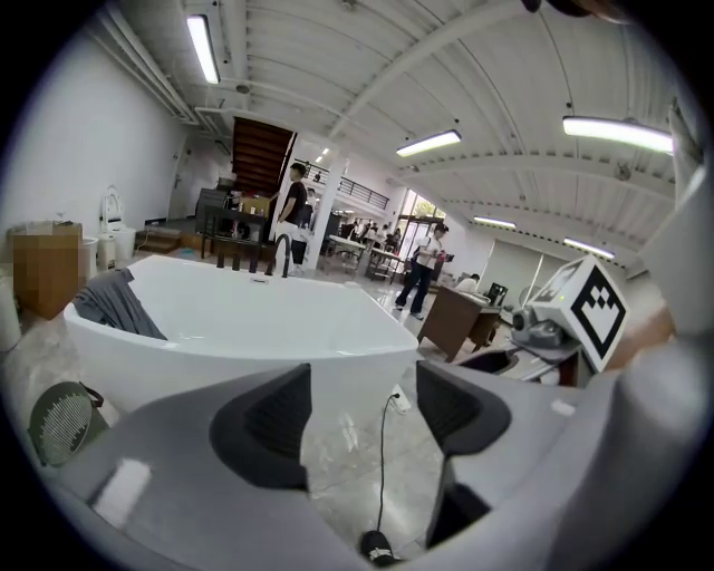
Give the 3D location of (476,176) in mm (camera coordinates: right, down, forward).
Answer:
(2201, -2033, 2475)

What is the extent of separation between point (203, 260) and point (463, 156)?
4.46 m

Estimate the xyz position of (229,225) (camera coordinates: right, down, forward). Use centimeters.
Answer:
(-241.9, -108.6, 256.4)

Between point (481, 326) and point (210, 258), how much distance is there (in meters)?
4.02

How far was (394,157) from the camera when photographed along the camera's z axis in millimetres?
3015

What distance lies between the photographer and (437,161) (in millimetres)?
2555

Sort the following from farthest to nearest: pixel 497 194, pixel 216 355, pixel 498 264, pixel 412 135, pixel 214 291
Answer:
pixel 498 264 > pixel 497 194 > pixel 412 135 > pixel 214 291 > pixel 216 355

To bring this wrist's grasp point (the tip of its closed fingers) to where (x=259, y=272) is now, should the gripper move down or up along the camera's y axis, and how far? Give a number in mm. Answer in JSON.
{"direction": "up", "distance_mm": 124}

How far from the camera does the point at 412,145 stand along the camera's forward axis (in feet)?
6.45

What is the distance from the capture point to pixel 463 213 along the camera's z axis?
4576 mm

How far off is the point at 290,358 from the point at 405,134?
3255mm

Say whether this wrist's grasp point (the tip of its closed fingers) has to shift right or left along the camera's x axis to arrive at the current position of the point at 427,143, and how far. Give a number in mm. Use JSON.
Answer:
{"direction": "right", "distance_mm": 899}

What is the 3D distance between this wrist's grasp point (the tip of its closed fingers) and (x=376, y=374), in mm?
604

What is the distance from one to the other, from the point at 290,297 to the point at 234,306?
336 mm

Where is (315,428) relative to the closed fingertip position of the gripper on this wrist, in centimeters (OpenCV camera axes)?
(-21.7, 62.0, 51.6)

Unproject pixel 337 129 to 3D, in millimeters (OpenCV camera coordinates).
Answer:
(-381, -2613, 2236)

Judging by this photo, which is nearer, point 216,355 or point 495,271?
point 216,355

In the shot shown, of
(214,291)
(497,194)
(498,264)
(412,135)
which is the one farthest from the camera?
(498,264)

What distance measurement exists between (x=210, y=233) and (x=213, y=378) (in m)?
2.98

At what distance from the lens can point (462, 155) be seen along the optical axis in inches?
81.86

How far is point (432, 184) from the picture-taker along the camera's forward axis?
11.936 feet

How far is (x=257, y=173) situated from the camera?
3.38 meters

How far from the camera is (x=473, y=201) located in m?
3.52

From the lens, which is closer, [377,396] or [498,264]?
[377,396]

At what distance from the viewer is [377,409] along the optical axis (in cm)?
78.8

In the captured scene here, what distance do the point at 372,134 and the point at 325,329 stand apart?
327.2cm

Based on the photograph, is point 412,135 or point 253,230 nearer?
point 412,135
